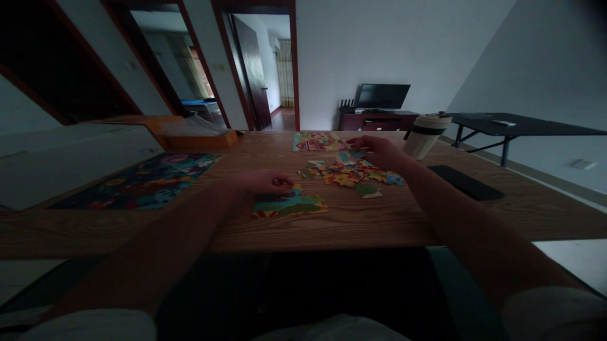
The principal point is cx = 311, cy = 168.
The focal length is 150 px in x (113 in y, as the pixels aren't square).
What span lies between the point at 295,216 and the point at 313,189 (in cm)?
10.5

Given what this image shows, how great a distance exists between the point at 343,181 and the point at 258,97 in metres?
3.133

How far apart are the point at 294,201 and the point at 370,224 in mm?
166

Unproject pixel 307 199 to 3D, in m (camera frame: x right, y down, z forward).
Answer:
(-0.009, 0.097, 0.350)

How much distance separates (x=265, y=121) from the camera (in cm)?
319.6

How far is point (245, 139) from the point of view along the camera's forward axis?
0.722m

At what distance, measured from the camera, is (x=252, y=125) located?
2.839 m

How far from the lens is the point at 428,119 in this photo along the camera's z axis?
452 millimetres

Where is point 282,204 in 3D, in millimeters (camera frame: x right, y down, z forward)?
(-63, 107, 334)

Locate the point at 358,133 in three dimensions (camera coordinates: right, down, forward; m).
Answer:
(0.277, -0.265, 0.875)

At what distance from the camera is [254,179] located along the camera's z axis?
322 millimetres

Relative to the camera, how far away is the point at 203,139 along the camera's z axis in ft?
1.965

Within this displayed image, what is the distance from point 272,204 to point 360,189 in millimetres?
221

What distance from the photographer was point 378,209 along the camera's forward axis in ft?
1.052

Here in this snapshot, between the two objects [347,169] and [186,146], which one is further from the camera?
[186,146]

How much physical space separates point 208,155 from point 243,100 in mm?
2410

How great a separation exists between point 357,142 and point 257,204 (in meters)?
0.284

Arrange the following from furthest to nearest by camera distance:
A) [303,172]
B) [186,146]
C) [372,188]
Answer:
[186,146]
[303,172]
[372,188]

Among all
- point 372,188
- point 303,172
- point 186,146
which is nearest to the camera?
point 372,188

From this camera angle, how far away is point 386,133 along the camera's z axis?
93.7 cm

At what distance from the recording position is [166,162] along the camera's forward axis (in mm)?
494
